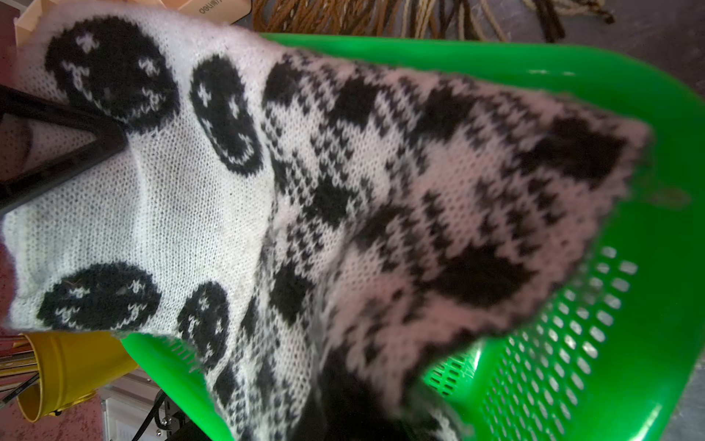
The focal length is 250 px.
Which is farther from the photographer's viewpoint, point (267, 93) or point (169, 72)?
point (169, 72)

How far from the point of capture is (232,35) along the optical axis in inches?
5.51

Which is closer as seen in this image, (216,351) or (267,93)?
(267,93)

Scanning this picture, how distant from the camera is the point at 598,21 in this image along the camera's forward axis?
164mm

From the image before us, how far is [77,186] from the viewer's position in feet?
0.480

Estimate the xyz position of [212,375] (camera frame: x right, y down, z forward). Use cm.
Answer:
(-9.1, 9.7, 16.4)

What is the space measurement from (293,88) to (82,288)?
0.603ft

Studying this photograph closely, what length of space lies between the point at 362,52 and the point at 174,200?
0.152 m

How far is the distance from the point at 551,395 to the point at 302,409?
0.148m

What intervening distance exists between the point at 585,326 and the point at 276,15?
1.159 feet

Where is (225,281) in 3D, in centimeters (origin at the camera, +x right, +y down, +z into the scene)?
(-8.7, 4.1, 17.5)

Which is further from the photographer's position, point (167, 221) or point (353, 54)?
point (167, 221)

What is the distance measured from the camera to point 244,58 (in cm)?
13.2

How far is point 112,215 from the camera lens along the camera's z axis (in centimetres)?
16.0

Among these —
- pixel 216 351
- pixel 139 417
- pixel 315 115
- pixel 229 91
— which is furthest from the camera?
pixel 139 417

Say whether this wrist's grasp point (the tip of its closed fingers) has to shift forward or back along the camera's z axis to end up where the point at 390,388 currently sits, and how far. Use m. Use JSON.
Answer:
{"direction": "back", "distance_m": 0.039}

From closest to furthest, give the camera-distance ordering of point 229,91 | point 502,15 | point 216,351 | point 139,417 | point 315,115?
1. point 315,115
2. point 229,91
3. point 216,351
4. point 502,15
5. point 139,417

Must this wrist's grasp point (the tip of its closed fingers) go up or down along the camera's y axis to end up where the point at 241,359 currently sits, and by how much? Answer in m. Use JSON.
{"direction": "down", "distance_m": 0.027}

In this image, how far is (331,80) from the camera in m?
0.103

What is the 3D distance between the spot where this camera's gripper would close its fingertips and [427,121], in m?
0.088

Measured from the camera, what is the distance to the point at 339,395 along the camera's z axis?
6.3 cm

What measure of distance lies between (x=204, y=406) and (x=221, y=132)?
196 millimetres

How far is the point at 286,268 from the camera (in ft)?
0.401

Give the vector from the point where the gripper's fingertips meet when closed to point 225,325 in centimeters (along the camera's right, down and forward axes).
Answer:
(-8.7, 1.9, 7.8)

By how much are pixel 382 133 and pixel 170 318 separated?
0.204m

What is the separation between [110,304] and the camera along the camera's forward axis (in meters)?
0.171

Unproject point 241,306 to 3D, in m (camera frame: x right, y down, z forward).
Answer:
(-0.074, 0.056, 0.170)
